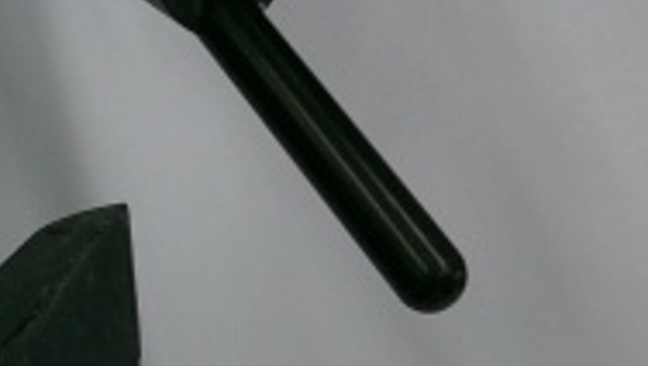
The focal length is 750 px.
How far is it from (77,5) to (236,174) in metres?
0.070

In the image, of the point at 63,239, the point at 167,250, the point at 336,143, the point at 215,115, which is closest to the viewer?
the point at 63,239

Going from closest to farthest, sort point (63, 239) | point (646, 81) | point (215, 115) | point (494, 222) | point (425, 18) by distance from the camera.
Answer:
point (63, 239), point (215, 115), point (494, 222), point (425, 18), point (646, 81)

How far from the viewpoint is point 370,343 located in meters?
0.227

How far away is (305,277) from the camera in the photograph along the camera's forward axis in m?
0.226

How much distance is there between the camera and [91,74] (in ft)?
0.731

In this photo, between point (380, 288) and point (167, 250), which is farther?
point (380, 288)

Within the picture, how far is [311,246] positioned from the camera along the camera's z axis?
0.231 m

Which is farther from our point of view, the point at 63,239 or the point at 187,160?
the point at 187,160

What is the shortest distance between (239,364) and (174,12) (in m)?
0.112

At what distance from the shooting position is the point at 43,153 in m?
0.209

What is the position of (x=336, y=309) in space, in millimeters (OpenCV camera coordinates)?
(4, 38, 227)

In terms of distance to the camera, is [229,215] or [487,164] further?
[487,164]

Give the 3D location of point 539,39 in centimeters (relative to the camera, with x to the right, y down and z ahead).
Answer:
(8.8, -5.8, 30.5)

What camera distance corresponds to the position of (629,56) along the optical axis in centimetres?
32.5

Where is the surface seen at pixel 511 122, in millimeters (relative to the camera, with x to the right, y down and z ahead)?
(71, -23, 283)

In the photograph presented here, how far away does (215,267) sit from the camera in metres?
0.216

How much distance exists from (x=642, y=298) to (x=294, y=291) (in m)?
0.140

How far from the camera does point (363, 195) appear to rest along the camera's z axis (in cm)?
12.0

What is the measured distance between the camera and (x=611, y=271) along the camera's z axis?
10.89 inches

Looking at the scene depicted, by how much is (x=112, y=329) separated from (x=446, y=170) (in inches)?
7.32

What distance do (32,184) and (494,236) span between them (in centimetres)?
15.1

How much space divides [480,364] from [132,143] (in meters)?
0.129
